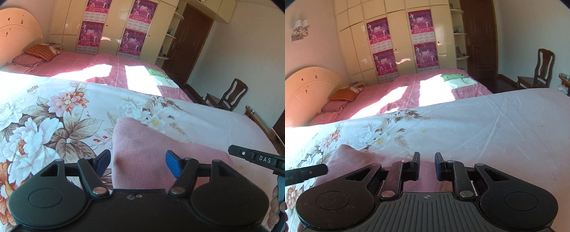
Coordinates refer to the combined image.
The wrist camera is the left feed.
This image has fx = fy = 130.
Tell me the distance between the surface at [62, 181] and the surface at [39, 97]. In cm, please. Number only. 28.4
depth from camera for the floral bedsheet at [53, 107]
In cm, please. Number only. 24.1
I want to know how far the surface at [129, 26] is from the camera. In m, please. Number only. 1.829
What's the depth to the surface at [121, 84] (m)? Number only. 0.971
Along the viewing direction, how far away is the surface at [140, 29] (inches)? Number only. 74.2
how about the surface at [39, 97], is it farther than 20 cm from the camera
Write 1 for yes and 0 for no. 1
